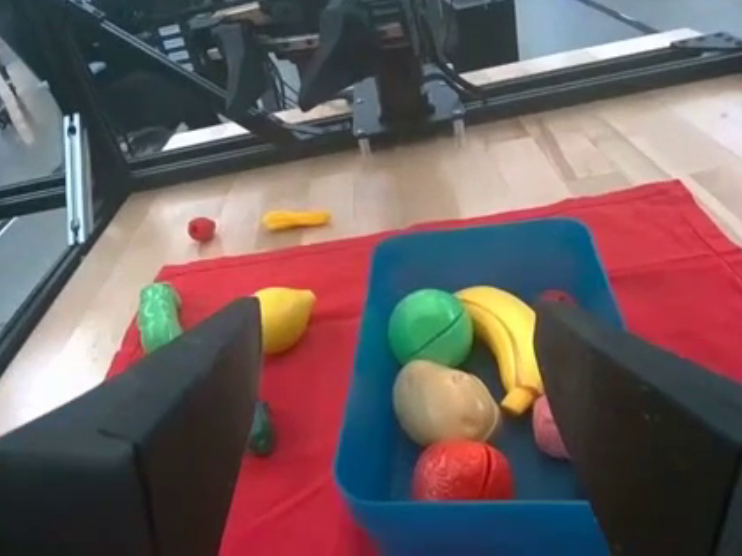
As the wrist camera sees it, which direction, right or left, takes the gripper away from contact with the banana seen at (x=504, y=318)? Left.
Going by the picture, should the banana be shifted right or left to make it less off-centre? Left.
